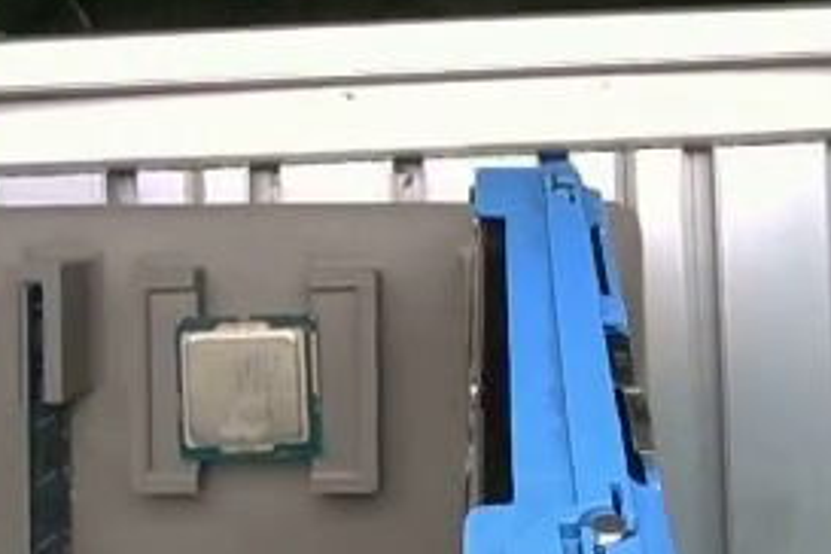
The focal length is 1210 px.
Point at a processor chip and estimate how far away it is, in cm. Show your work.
Location: (245, 369)
Edge pixels: (246, 321), (250, 458)
Size in pixels = sqrt((250 - 246)^2 + (458 - 321)^2) = 137 px
Real size ≈ 3.6 cm
Depth = focal length * real size / size in pixels = 1210 * 3.6 / 137 = 31.8 cm
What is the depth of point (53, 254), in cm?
32.4
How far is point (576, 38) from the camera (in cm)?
33.3
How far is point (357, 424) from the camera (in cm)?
31.5
